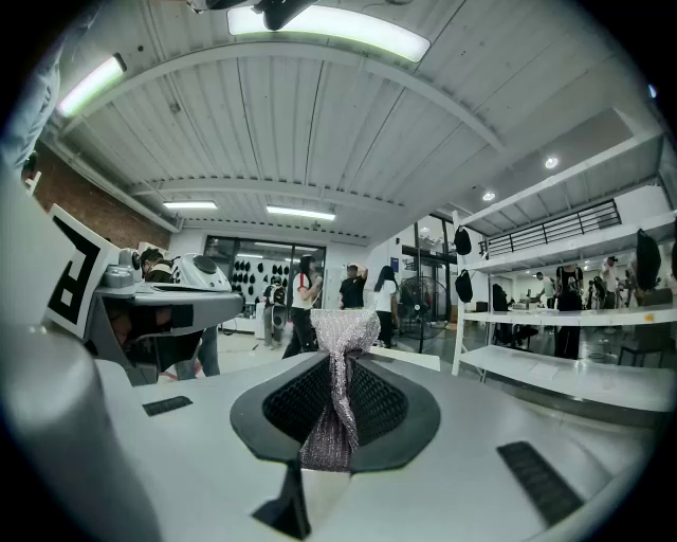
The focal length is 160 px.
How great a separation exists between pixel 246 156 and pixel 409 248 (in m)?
4.959

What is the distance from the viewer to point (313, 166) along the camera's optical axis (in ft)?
6.497

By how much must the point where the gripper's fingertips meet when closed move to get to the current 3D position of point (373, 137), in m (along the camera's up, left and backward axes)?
(1.577, -0.395, -1.353)

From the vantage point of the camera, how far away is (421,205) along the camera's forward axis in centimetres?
249.3

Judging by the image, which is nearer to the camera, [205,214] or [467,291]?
[467,291]

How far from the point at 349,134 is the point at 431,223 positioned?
5.199 metres

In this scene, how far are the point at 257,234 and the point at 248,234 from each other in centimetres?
27.4

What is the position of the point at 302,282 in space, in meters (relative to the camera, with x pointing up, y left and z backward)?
(-0.121, 0.446, -1.856)

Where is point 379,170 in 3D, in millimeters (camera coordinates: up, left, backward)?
(1426, -560, -1992)

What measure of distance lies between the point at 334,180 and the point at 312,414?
2657 millimetres

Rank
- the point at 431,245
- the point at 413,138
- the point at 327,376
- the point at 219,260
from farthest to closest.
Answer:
the point at 431,245 → the point at 219,260 → the point at 413,138 → the point at 327,376

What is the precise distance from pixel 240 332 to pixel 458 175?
521.5 centimetres

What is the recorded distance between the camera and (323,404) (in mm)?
88

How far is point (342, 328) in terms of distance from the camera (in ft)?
0.357

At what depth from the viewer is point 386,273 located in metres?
2.245

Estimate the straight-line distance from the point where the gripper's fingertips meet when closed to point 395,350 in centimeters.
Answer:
117.1

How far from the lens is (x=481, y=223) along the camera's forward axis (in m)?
1.193

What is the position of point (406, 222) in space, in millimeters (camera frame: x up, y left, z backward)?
(998, -1364, -3016)

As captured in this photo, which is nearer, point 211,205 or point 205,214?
point 211,205

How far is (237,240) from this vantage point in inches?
155.19

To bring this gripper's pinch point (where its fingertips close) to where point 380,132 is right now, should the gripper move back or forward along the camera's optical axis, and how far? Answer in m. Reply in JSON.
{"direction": "forward", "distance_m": 1.287}

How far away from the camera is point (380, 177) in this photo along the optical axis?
212.3cm

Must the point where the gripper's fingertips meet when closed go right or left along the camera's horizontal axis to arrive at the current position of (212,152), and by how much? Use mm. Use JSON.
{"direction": "left", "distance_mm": 1737}

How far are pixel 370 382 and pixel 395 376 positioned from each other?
0.60 inches

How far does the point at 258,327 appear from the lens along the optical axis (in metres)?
3.249

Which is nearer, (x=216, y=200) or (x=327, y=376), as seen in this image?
(x=327, y=376)

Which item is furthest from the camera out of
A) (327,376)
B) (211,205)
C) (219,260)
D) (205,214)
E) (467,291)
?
(219,260)
